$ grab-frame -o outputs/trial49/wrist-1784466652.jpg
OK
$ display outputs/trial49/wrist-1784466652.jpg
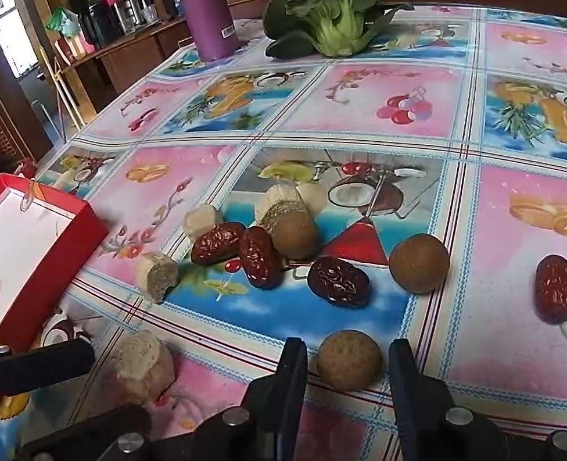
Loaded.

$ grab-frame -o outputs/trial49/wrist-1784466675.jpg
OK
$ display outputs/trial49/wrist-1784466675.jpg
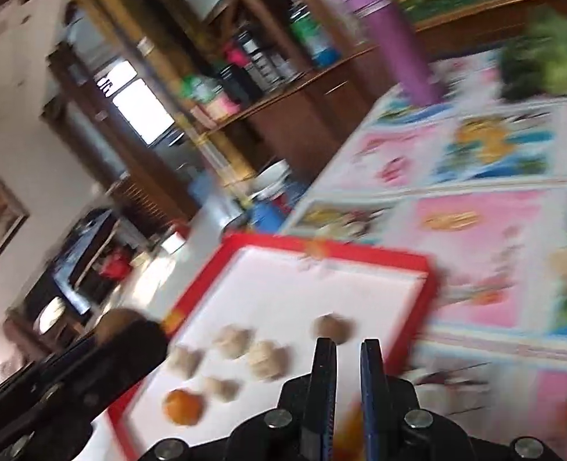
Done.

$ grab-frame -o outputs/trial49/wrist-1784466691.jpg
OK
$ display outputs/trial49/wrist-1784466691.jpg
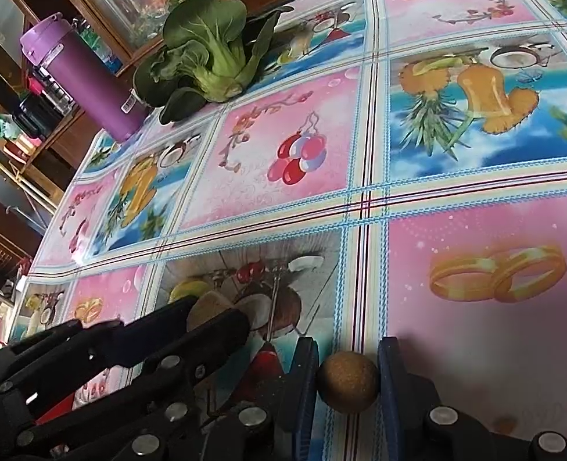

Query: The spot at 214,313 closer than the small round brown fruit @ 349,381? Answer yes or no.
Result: no
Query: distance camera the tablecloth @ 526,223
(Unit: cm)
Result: 11.6
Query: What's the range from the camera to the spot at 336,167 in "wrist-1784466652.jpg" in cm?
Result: 20.8
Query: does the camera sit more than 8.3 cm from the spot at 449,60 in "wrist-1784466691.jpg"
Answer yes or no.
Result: yes
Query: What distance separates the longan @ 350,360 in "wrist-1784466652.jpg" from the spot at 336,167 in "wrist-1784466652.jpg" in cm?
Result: 12.6
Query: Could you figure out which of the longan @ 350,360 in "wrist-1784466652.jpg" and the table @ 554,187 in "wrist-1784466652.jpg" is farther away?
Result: table
